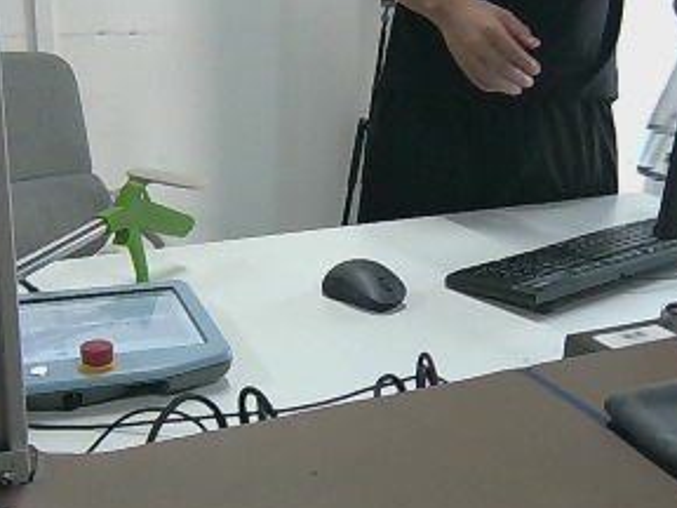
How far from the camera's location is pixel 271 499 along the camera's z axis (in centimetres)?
62.3

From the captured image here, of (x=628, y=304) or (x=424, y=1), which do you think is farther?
(x=424, y=1)

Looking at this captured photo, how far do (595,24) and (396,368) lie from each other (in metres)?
0.782

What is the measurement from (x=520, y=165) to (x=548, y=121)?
0.078m

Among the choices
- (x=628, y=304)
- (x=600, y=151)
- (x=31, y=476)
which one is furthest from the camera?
(x=600, y=151)

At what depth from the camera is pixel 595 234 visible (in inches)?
59.38

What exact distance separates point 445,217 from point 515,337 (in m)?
0.484

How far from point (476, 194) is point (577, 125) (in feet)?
0.615

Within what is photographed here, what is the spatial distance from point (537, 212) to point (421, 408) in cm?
97.7

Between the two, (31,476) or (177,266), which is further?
(177,266)

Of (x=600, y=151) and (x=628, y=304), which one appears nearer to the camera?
(x=628, y=304)

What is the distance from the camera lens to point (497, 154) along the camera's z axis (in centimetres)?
164.8

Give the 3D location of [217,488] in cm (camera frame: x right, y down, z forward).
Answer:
(-7.1, 13.7, 63.6)

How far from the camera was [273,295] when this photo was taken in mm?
1273

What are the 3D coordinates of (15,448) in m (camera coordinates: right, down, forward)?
(-0.181, 0.109, 0.613)

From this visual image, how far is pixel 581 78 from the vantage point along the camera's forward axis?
5.410 feet

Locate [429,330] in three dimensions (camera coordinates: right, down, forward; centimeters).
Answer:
(9.8, 8.3, 118.0)

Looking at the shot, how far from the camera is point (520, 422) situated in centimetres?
73.6

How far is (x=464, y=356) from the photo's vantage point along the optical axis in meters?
1.116

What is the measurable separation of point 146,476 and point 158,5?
2.187 m

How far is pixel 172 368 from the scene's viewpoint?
98.9 centimetres

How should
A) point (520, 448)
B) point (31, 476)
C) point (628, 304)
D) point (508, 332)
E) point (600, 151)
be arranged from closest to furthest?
point (31, 476) → point (520, 448) → point (508, 332) → point (628, 304) → point (600, 151)

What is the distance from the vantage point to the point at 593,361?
2.780 feet
